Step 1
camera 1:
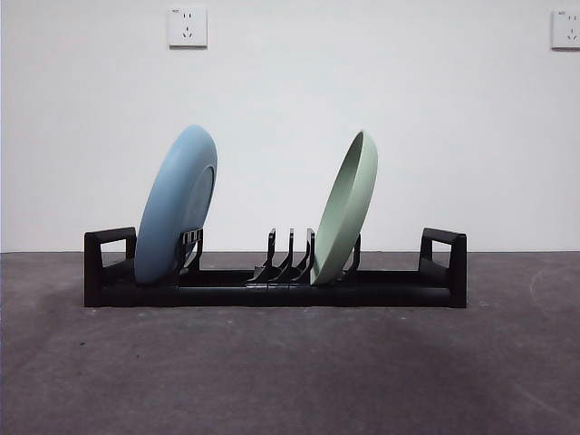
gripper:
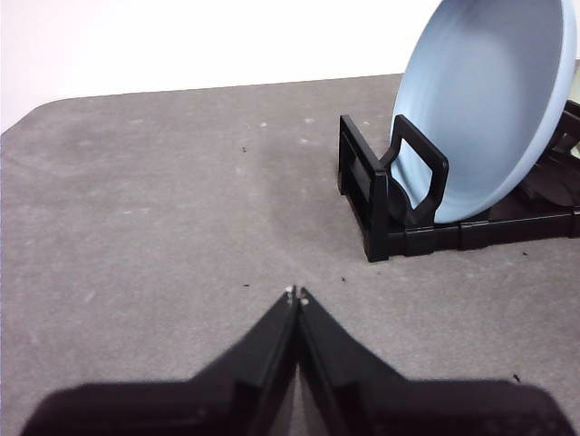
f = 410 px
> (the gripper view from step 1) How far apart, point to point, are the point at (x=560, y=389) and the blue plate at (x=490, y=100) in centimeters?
Approx. 20.6 cm
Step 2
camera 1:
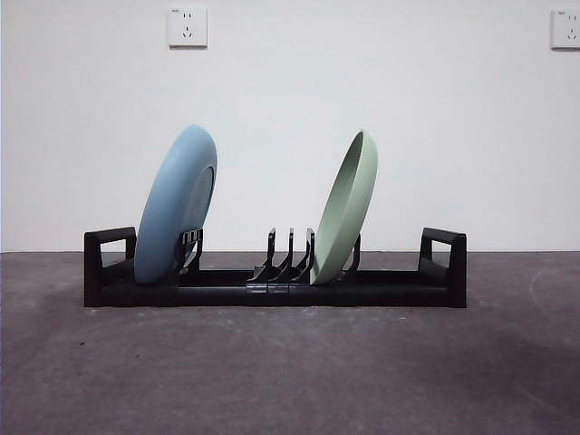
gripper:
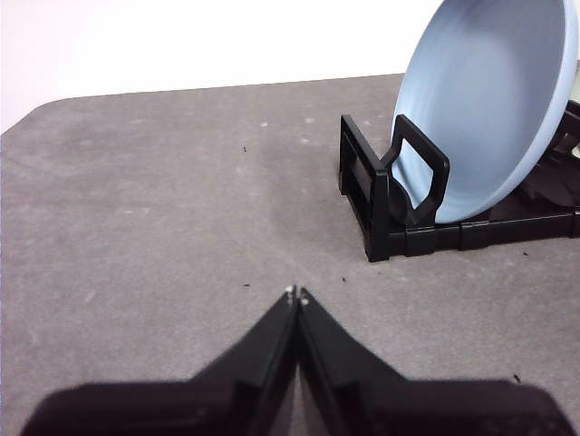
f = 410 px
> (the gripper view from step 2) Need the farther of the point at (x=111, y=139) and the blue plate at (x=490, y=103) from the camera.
The point at (x=111, y=139)
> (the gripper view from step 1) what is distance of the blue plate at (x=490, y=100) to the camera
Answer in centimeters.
Approx. 31.8 cm
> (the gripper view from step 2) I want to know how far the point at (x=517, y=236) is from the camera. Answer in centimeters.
Approx. 33.0 cm
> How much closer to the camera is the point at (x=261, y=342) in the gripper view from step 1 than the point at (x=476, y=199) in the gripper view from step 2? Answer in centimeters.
20.9 cm
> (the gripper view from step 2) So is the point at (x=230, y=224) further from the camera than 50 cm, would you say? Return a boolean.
False
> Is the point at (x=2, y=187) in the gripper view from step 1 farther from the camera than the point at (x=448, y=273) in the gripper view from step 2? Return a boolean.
True
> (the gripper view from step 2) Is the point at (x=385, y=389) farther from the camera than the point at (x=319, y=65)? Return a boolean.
False
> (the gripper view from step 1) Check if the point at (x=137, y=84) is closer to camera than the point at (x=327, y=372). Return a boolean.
False
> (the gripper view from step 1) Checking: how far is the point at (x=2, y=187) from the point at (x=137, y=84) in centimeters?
Approx. 33.0 cm
